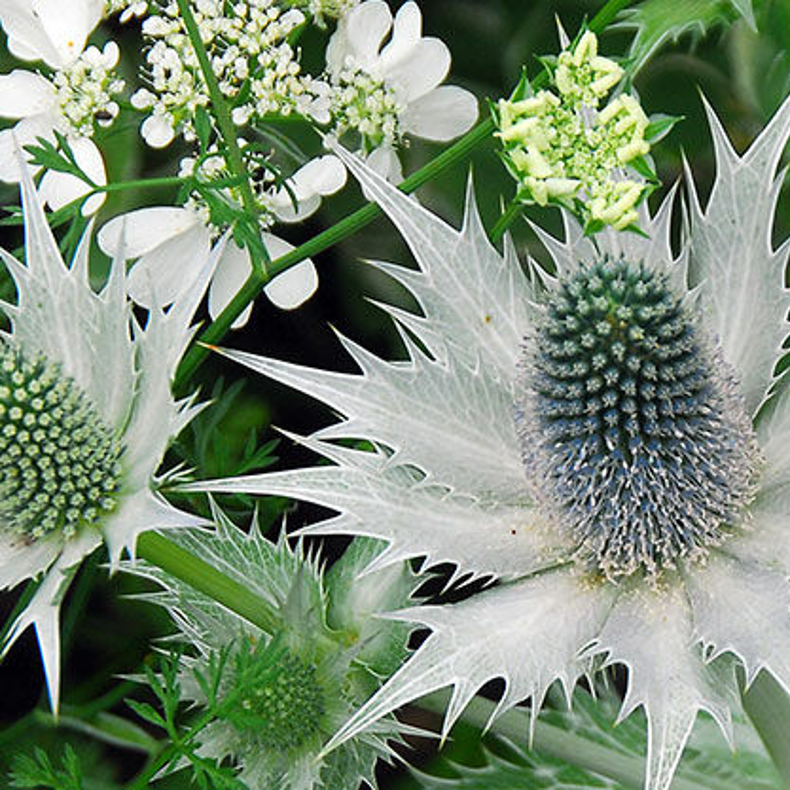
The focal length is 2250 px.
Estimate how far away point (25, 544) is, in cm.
26.5
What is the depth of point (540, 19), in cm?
39.3
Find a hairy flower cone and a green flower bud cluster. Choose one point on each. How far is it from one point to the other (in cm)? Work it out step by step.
Hairy flower cone: at (633, 423), depth ≈ 25.9 cm
Green flower bud cluster: at (578, 139), depth ≈ 24.8 cm
Gap across the image ≈ 3.2 cm
Depth gap = 25.9 - 24.8 = 1.1 cm
Distance = √(gap across the image² + depth gap²) = √(3.2² + 1.1²) = 3.4 cm
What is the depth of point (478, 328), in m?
0.27
